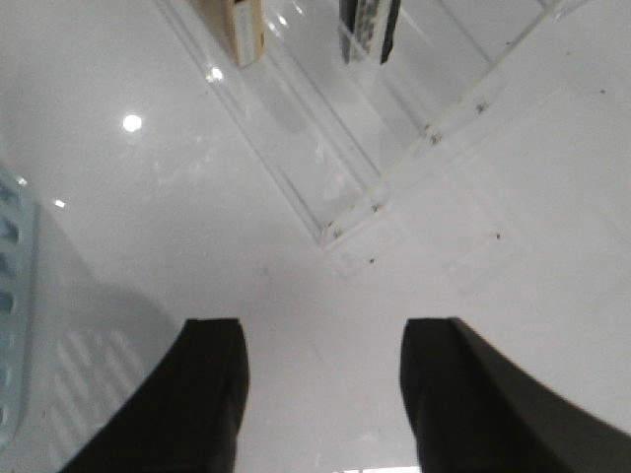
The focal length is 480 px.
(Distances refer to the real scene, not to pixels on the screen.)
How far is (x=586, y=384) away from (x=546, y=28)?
0.885 feet

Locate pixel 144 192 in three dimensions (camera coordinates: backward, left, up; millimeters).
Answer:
(-333, 115, 22)

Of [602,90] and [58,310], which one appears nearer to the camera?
[58,310]

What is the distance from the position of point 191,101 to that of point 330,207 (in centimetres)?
12.9

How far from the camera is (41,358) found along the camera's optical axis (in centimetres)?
29.9

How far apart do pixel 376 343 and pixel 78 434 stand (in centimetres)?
18.6

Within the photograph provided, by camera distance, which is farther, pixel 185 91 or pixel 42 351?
pixel 185 91

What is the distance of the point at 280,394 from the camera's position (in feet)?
0.98

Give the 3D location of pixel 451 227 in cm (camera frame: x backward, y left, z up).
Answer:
(-33.6, -9.6, -0.1)

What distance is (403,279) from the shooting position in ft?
1.06

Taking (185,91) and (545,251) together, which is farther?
(185,91)

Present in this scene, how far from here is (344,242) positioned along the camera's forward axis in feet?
1.08

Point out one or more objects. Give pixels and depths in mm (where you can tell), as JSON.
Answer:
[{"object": "tissue", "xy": [366, 28], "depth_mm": 253}, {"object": "clear acrylic rack", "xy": [395, 148]}]

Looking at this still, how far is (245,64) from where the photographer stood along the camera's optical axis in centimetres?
35.8

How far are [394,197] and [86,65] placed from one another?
245mm

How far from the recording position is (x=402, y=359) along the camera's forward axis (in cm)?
10.9

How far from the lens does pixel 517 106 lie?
0.37m

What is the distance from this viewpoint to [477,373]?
0.09 m
